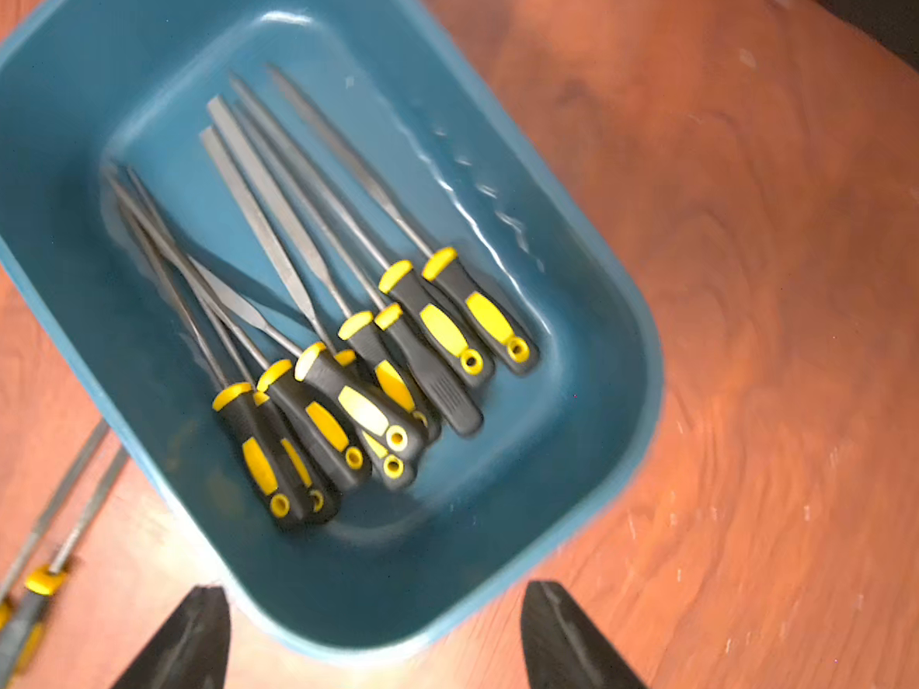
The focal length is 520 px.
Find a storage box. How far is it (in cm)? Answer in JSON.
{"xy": [44, 144], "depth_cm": 22.3}
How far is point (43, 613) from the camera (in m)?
0.244
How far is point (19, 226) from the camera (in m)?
0.202
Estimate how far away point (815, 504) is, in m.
0.231
